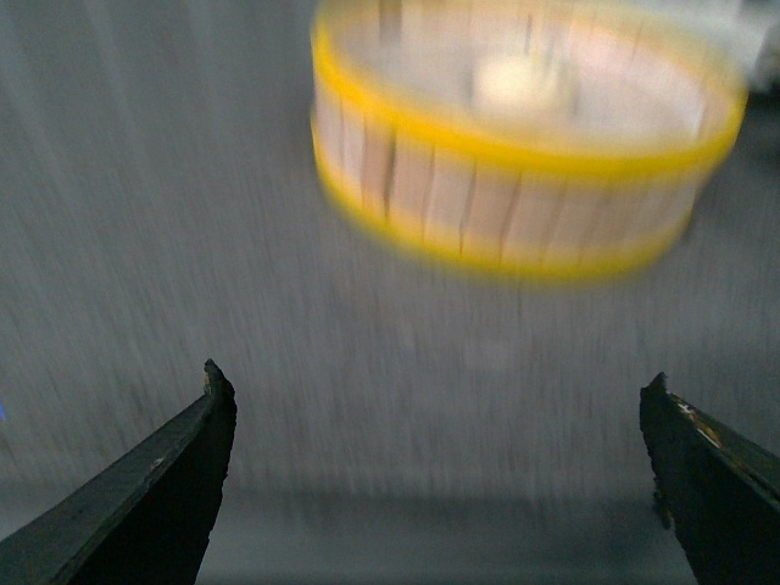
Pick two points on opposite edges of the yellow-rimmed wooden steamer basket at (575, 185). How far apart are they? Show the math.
Physical span ≈ 18.5 cm
Edges: (313, 139), (734, 139)
Span in the image = 734 − 313 = 421 px
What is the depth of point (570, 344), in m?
0.18
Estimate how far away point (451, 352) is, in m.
0.17
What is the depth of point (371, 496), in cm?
13.9
